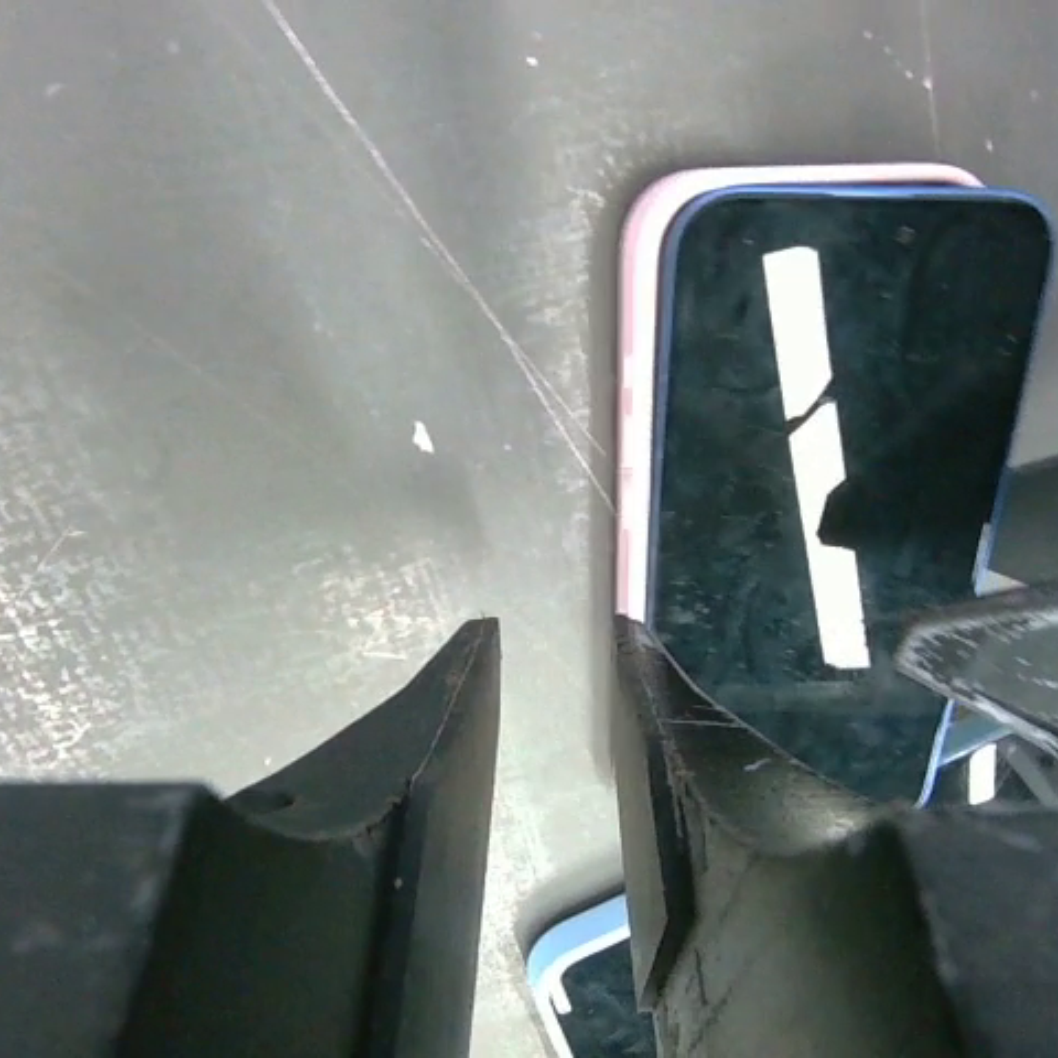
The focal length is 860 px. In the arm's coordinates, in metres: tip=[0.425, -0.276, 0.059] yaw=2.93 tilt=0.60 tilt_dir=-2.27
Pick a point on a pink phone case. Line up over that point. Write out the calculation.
Pink phone case: pixel (660, 203)
Going straight down, the gripper lands at: (500, 564)
Gap right in the picture: about 0.029 m
Gap up in the picture: about 0.071 m
Picture right, in the arm's axes = (cos(yaw), sin(yaw)) = (cos(2.93), sin(2.93)) = (-0.978, 0.210)
Picture up, in the arm's axes = (-sin(yaw), cos(yaw)) = (-0.210, -0.978)
Move = gap right * picture right + gap up * picture up = 0.029 * (-0.978, 0.210) + 0.071 * (-0.210, -0.978) = (-0.043, -0.063) m
Goal = tip + move = (0.425, -0.276) + (-0.043, -0.063) = (0.382, -0.339) m
Length of the move = sqrt((-0.043)^2 + (-0.063)^2) = 0.076 m
Lined up before the move (within 0.02 m)? 0.076 >= 0.02, so no
